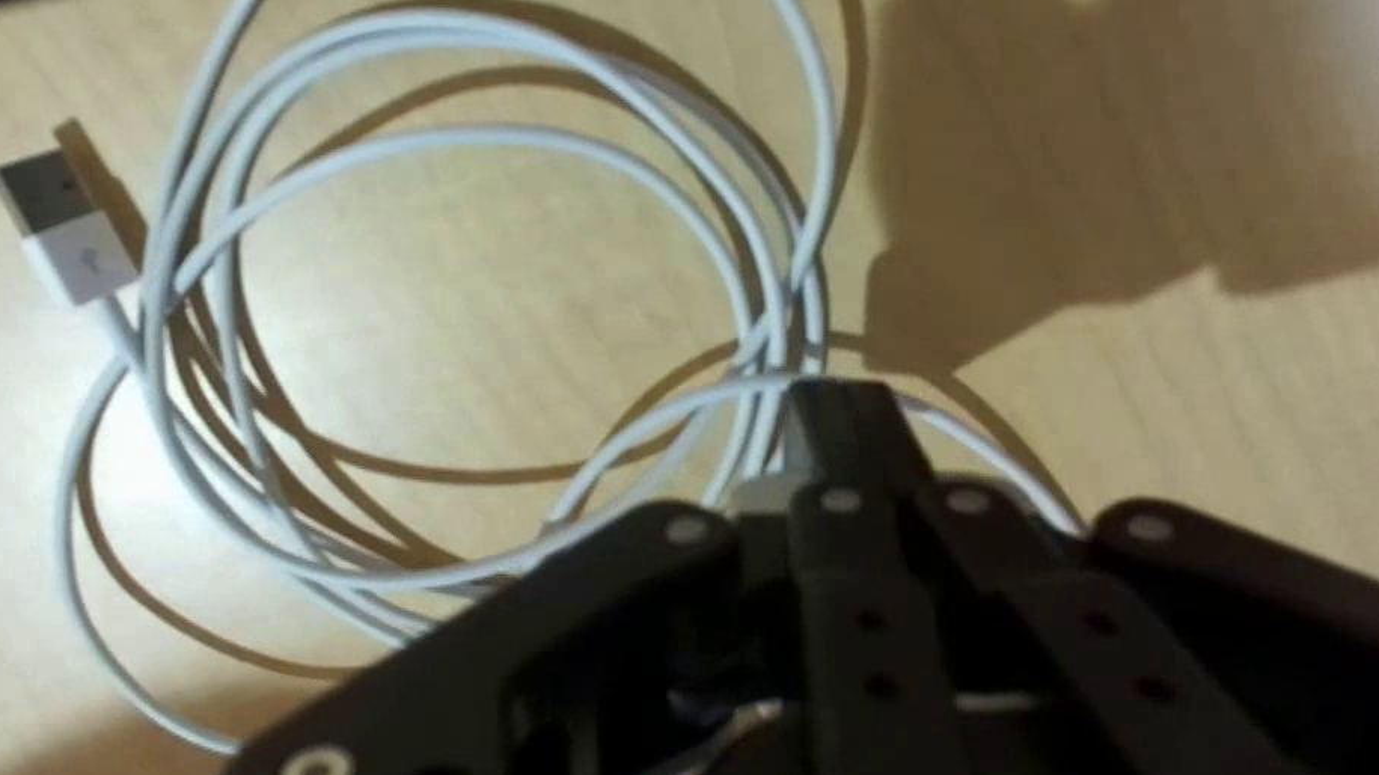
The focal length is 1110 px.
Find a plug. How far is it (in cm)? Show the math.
Location: (67, 229)
Endpoints: (30, 156), (101, 298)
Apparent span = sqrt((101 - 30)**2 + (298 - 156)**2) = 159 px
True span ~ 2.6 cm
Distance = focal length * true span / apparent span = 1110 * 2.6 / 159 = 18.2 cm
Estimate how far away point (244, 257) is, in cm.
19.4
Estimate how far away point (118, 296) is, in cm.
19.4
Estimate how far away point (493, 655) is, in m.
0.100
